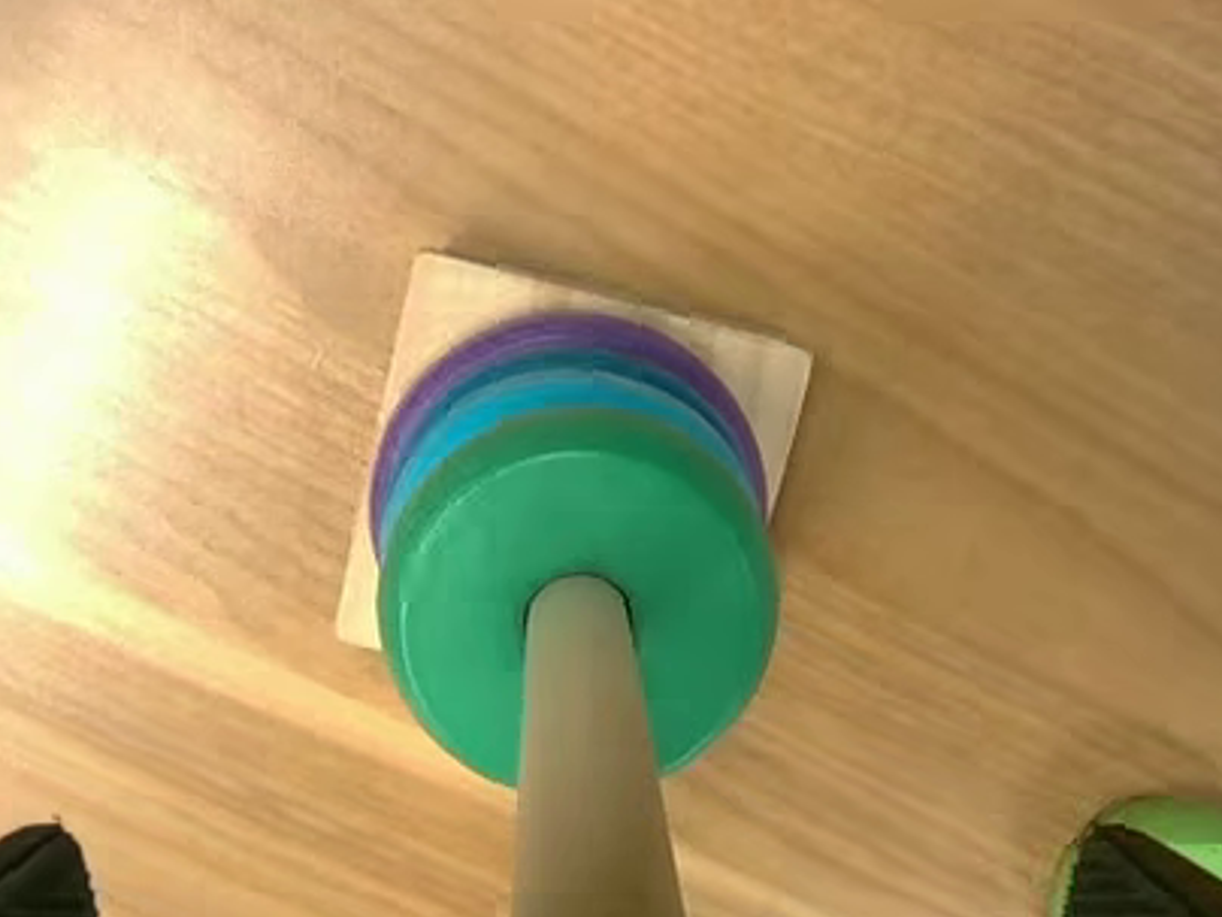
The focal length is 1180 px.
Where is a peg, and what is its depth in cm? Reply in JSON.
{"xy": [600, 836], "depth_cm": 9.7}
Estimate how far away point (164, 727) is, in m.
0.273
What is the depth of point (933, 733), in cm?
27.7
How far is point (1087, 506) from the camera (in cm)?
26.6
